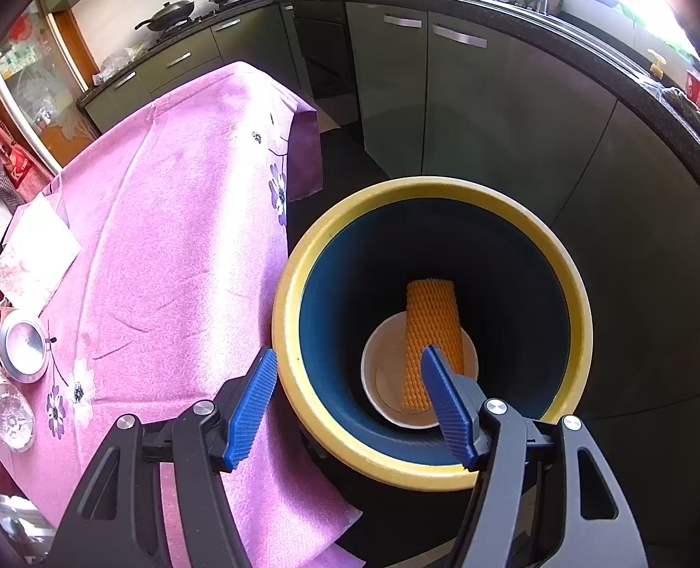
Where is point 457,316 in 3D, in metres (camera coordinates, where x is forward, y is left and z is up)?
(0.287, -0.116, -0.035)

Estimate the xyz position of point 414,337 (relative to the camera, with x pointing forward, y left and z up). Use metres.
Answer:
(0.283, -0.067, -0.055)

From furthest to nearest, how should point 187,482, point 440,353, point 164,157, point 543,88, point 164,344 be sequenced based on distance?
point 543,88 > point 164,157 > point 164,344 > point 440,353 > point 187,482

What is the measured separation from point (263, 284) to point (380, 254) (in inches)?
4.59

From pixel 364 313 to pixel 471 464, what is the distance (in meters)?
0.235

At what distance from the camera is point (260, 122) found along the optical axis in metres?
0.238

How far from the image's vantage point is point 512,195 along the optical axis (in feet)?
1.520

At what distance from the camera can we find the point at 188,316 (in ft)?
0.454

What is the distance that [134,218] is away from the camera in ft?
0.621

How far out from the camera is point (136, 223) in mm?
186

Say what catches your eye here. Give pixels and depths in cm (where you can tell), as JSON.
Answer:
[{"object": "orange foam net", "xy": [432, 329]}, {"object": "yellow-rimmed bin", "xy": [393, 461], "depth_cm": 13.5}, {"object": "white bowl", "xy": [384, 384], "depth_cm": 28.9}]

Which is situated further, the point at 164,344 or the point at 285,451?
the point at 285,451

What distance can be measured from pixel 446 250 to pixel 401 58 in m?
0.579

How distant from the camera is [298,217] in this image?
1.017 metres

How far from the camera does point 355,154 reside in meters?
1.148

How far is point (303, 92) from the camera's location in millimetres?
1460

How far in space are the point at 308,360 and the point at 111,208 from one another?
25.5 cm

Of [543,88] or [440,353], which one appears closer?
[440,353]
